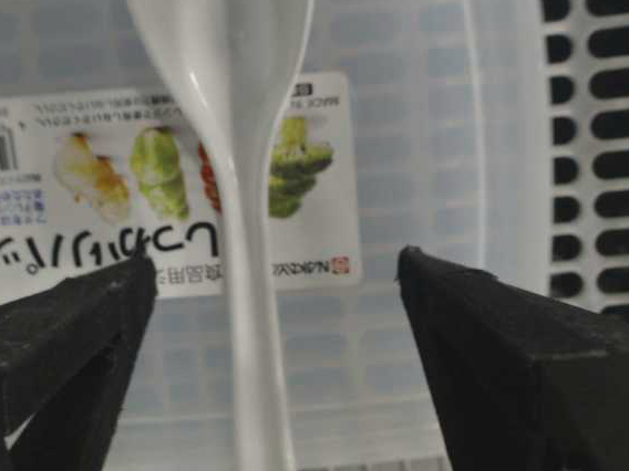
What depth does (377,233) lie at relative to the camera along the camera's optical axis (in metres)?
0.18

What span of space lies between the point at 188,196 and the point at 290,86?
0.04 m

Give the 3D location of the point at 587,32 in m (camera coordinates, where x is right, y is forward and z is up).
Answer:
(0.095, 0.248, 0.071)

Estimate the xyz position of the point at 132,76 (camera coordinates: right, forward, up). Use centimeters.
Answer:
(-4.4, 16.8, 3.8)

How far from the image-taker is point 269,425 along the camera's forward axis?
7.01 inches

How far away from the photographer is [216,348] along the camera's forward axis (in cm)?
18.2

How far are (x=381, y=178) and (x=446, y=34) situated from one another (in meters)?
0.04

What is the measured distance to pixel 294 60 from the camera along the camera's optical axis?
161mm

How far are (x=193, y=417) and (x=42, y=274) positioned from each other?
2.12 inches

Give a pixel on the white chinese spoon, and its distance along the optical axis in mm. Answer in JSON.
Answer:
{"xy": [246, 309], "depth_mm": 174}

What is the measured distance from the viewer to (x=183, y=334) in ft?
0.59

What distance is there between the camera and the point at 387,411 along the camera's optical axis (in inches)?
7.34

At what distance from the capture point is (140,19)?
0.15 metres

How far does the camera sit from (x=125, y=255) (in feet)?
0.57
